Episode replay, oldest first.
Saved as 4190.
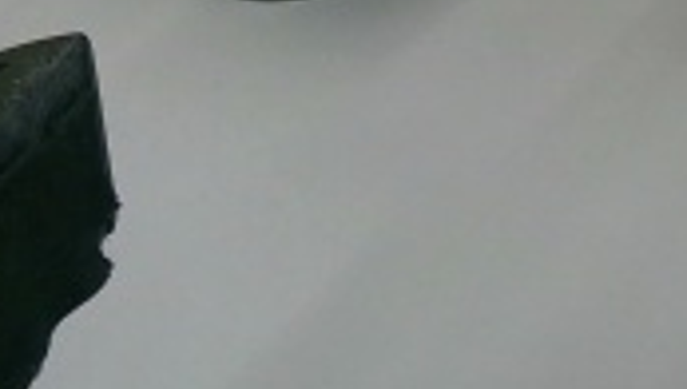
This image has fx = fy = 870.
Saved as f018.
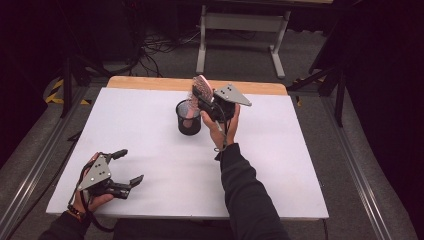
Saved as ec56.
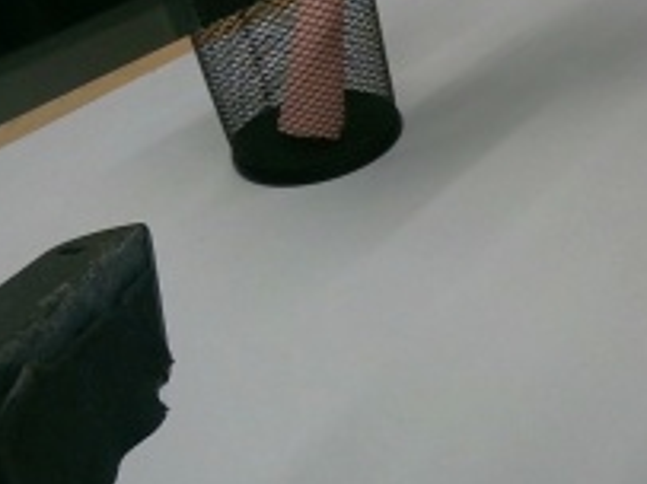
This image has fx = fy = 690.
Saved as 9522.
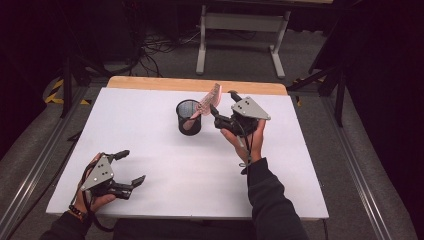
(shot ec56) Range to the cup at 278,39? 28.2cm
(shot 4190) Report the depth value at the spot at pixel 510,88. 24.6cm
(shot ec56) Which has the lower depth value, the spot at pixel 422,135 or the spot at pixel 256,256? the spot at pixel 256,256
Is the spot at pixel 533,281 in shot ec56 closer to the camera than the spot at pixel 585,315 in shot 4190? no
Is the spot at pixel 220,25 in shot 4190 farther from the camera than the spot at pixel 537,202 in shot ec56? yes
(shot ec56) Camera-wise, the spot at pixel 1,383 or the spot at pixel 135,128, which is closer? the spot at pixel 1,383
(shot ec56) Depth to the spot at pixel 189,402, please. 22.1cm
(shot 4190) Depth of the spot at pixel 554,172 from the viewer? 21.7cm
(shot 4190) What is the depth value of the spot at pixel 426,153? 23.4cm
